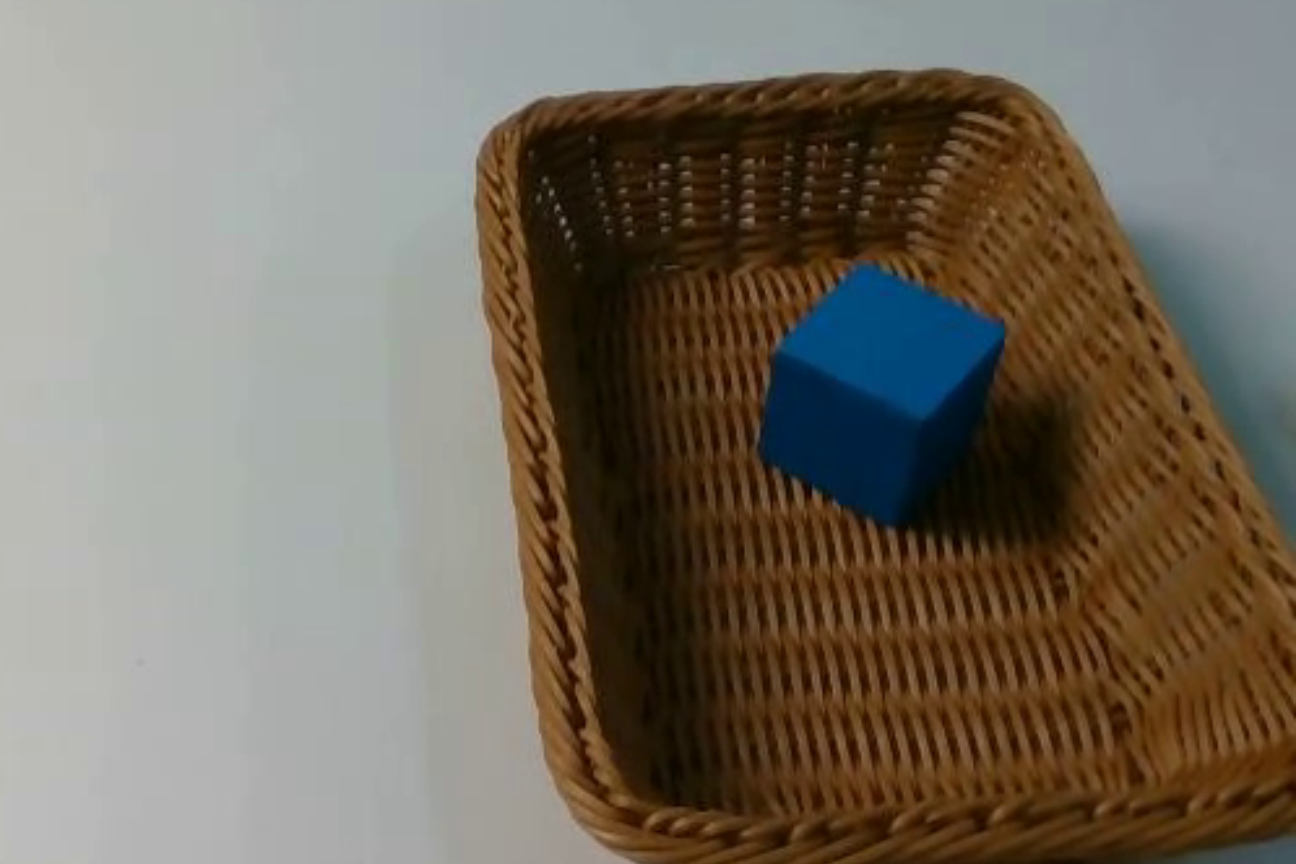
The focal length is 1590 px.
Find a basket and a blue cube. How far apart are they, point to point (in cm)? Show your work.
Basket: pixel (795, 693), depth ≈ 46.8 cm
Blue cube: pixel (883, 376), depth ≈ 47.2 cm
Offset across the image ≈ 9.7 cm
Depth offset = 47.2 - 46.8 = 0.4 cm
Straight-line distance = √(offset across the image² + depth offset²) = √(9.7² + 0.4²) = 9.7 cm
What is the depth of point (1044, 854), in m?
0.376
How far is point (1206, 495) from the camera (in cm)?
44.1
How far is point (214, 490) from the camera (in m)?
0.537
